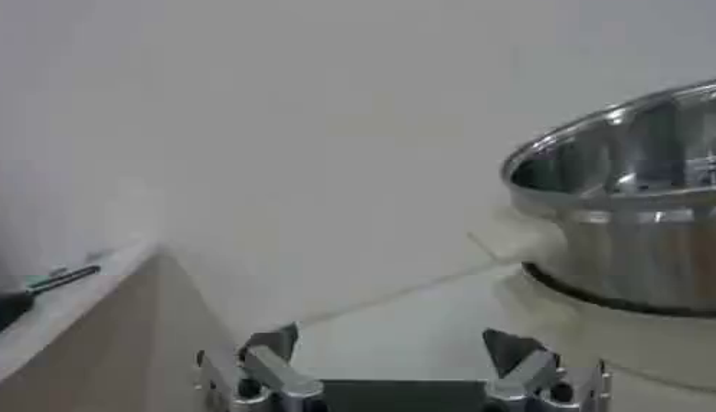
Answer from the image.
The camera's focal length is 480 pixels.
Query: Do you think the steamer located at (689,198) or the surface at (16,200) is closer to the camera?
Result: steamer located at (689,198)
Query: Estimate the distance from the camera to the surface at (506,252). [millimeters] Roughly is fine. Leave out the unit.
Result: 304
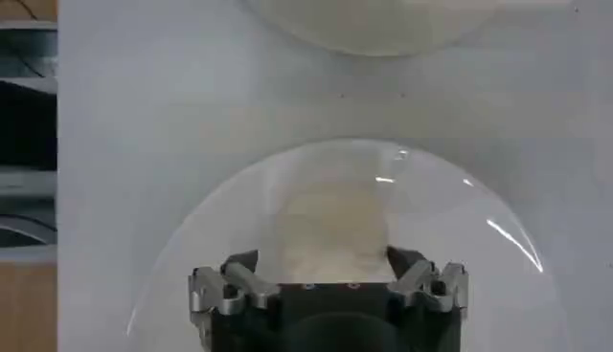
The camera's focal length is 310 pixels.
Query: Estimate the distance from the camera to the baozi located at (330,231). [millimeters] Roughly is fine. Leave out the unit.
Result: 231
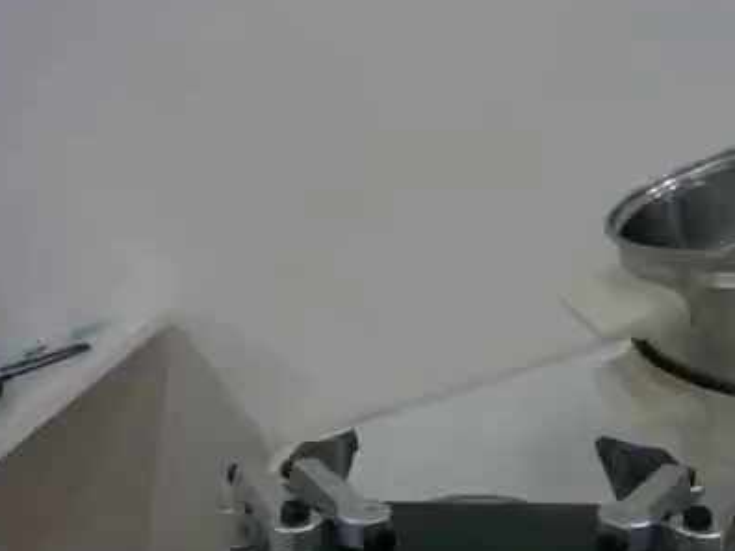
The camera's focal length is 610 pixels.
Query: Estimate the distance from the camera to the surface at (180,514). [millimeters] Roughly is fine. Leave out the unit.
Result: 872
